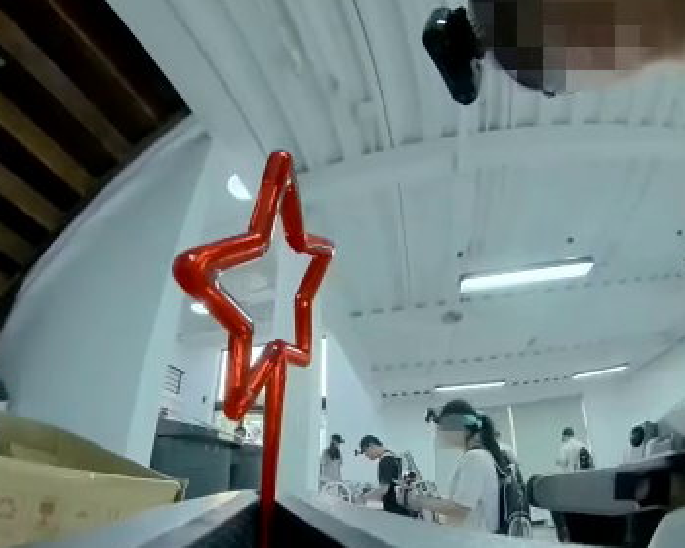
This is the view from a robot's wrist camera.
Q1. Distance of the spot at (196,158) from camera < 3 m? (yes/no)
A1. yes

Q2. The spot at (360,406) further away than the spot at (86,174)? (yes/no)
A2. yes

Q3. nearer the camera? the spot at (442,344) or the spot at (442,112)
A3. the spot at (442,112)

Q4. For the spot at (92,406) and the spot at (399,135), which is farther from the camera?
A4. the spot at (399,135)

